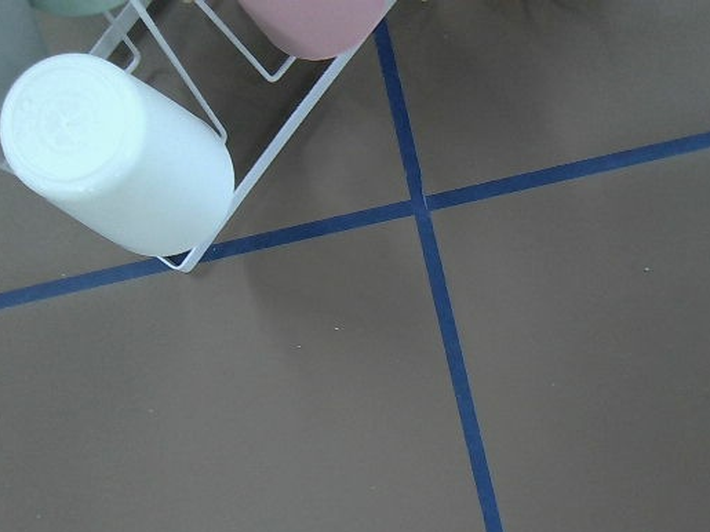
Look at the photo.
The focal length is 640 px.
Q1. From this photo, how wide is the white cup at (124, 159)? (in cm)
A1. about 6.1 centimeters

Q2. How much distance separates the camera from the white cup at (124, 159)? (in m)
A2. about 0.242 meters

